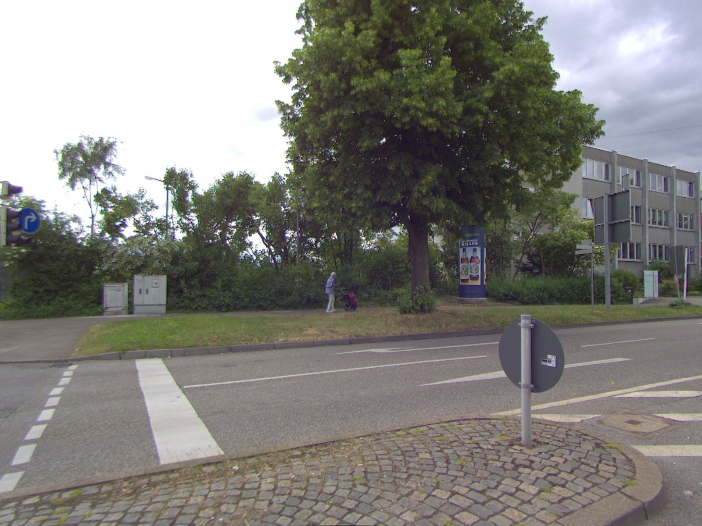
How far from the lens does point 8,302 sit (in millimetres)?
14806

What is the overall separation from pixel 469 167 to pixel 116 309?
40.1ft

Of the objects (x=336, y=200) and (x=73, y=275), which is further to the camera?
(x=73, y=275)

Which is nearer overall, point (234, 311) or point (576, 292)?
point (234, 311)

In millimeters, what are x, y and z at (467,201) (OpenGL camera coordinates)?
(3851, 1938, -14274)

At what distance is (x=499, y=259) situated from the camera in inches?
1192

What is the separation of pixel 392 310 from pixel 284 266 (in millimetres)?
6069

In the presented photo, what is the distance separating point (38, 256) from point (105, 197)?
311 cm

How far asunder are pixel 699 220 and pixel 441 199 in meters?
49.3

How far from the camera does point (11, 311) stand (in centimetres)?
1364

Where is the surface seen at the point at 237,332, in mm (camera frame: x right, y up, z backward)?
(-2695, -1584, -10176)

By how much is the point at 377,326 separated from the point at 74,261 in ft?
39.7

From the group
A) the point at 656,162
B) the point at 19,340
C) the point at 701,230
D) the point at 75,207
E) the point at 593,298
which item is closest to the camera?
the point at 19,340

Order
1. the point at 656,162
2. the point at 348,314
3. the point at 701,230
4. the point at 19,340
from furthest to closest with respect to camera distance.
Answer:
the point at 701,230 → the point at 656,162 → the point at 348,314 → the point at 19,340

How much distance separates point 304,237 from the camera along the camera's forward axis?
2082 centimetres

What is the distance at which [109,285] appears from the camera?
15.7 m

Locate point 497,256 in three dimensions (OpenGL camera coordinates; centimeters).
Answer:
(986, 43, -2917)

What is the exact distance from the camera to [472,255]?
22.0 metres

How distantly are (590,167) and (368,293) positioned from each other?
90.4 feet

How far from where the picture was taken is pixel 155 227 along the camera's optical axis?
1782 centimetres

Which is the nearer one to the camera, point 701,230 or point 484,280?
point 484,280

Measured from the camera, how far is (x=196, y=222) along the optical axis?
707 inches

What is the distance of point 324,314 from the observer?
13566mm
